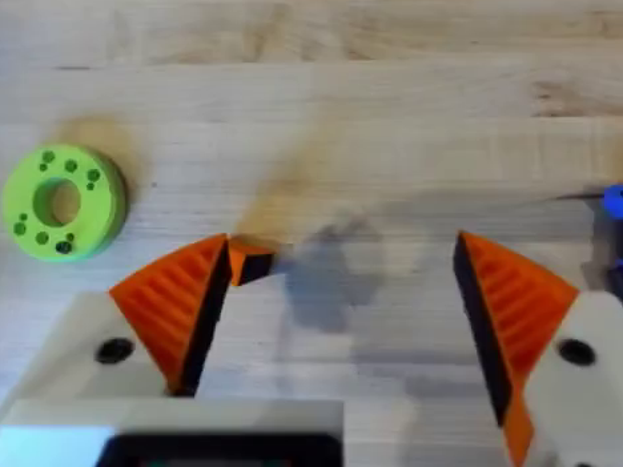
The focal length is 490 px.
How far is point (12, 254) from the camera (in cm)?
38.4
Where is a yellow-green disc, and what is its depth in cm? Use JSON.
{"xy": [63, 162], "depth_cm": 36.4}
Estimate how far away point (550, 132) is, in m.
0.358
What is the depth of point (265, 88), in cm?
37.5
